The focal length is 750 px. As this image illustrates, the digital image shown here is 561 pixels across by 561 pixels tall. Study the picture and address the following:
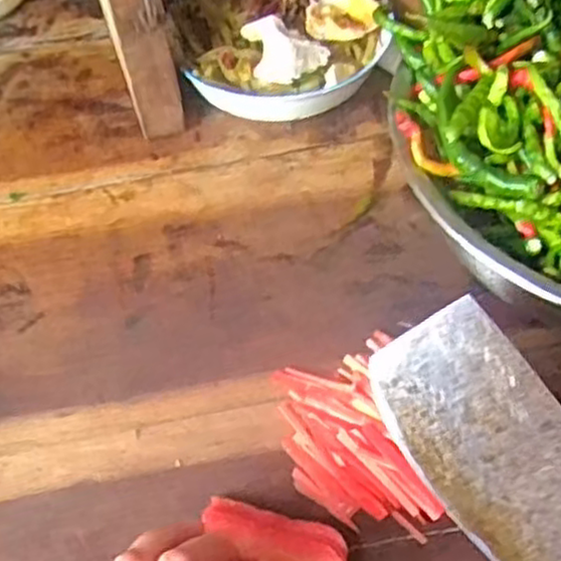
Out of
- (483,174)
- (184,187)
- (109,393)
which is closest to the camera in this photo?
(483,174)

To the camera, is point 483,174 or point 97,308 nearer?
point 483,174

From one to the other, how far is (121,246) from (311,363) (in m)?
0.168

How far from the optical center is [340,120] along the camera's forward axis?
0.613 meters

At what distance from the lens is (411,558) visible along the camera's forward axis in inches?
16.20

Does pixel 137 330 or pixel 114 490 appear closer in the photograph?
pixel 114 490

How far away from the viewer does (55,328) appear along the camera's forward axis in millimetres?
499

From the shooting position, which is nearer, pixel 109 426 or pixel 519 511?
pixel 519 511

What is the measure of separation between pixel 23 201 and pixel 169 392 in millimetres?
208

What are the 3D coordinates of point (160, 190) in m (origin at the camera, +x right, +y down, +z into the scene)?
(-0.091, -0.068, 0.568)

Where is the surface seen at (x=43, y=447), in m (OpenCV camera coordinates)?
(-0.146, 0.103, 0.454)

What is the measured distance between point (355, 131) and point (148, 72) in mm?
168

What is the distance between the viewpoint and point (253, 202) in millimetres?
559

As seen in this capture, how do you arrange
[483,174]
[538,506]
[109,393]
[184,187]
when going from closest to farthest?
[538,506], [483,174], [109,393], [184,187]

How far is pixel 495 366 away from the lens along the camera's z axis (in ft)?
1.244

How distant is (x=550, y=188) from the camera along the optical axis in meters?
0.427

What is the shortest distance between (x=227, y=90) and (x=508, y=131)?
22.5cm

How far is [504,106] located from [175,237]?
23.9 centimetres

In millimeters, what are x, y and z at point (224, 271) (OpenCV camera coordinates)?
(-39, -6, 521)

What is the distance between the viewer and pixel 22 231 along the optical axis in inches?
21.74

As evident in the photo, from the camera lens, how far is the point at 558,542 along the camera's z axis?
0.378m

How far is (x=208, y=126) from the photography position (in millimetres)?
615

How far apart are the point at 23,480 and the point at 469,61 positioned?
0.367 meters
